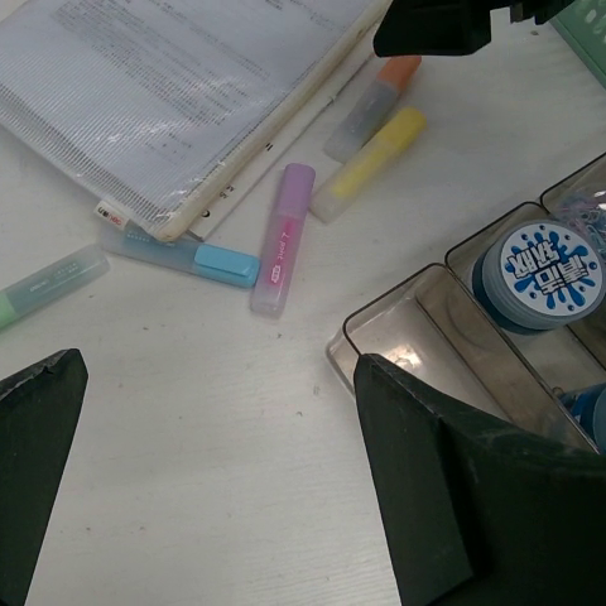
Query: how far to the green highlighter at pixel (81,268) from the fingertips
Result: About 241 mm.
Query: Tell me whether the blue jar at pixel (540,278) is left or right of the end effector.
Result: For the blue jar at pixel (540,278), it's right.
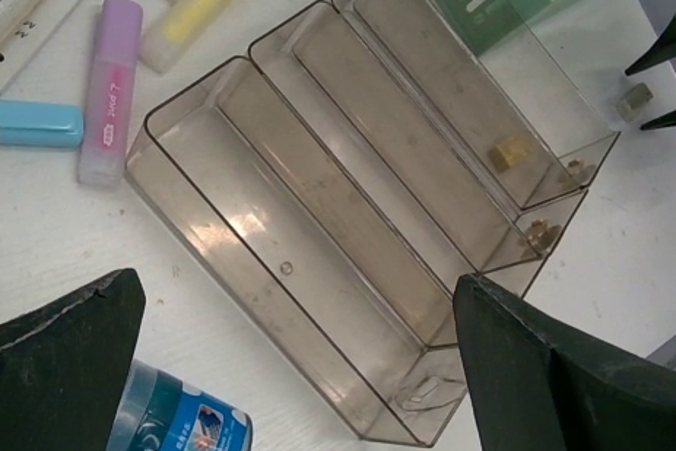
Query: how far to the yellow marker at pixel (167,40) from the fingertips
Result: About 262 mm.
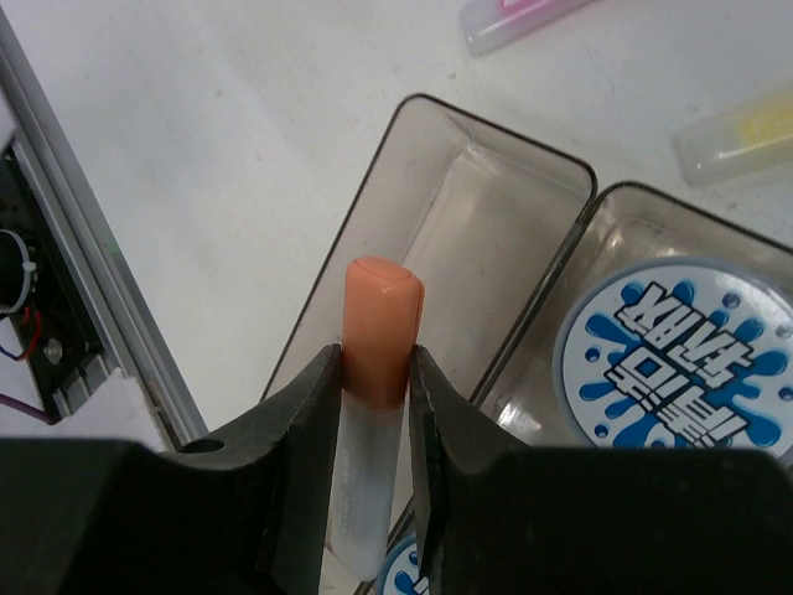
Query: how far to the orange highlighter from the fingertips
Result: About 31 mm.
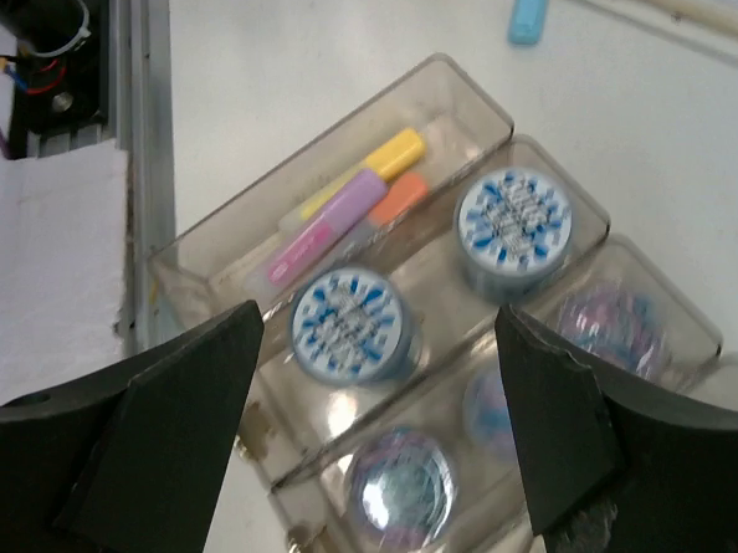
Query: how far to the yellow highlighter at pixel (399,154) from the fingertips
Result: About 206 mm.
